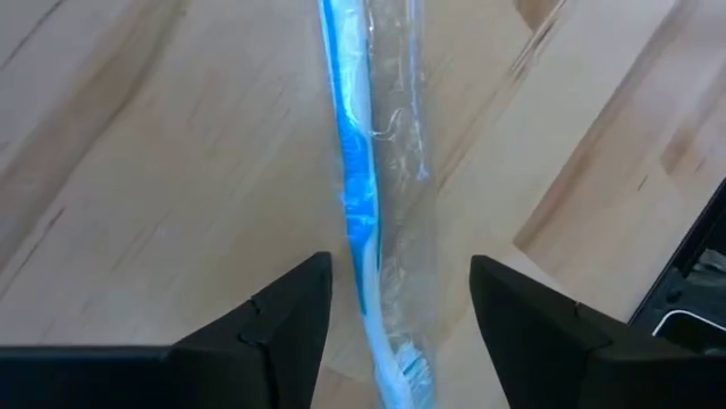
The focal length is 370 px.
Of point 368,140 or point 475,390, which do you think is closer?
point 368,140

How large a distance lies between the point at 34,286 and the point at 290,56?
0.235 ft

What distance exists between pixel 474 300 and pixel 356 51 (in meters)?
0.068

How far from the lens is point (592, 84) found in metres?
0.116

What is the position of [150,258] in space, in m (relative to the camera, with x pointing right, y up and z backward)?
(-0.048, -0.011, -0.081)

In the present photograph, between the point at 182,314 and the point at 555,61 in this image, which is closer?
the point at 182,314

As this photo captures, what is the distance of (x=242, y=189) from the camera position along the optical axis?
8.5 cm

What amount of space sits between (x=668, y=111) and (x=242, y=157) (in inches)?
5.89

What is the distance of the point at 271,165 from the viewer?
0.085 meters

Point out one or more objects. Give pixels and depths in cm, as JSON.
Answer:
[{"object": "blue-handled toothbrush", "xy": [357, 193], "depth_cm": 9.2}, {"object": "table", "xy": [137, 170], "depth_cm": 7.6}]

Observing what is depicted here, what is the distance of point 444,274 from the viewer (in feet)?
0.372

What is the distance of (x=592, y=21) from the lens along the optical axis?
0.357 ft

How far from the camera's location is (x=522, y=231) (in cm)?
12.2

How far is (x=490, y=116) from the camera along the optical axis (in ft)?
0.341

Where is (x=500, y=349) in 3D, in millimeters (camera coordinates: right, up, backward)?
(31, -32, -83)

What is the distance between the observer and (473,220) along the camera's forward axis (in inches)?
4.42

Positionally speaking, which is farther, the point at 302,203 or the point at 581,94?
the point at 581,94

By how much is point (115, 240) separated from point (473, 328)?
108mm
